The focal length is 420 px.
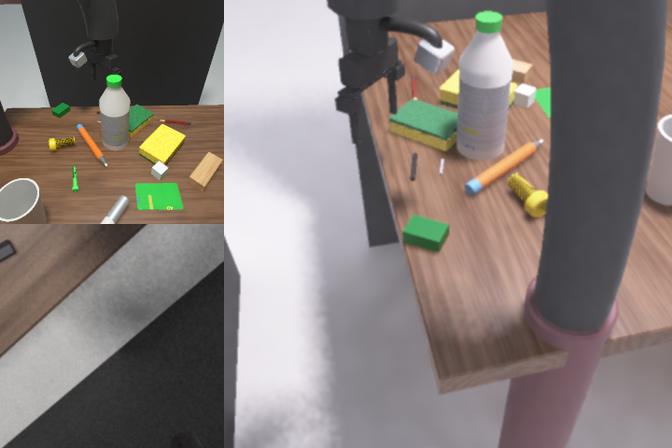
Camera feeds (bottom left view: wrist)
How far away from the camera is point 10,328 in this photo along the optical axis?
17.7 centimetres

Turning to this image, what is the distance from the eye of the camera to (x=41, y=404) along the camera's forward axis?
919mm

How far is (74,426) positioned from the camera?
31.67 inches

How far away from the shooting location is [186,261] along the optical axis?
0.855 meters

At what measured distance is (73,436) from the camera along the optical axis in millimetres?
785

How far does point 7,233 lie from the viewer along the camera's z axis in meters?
0.161
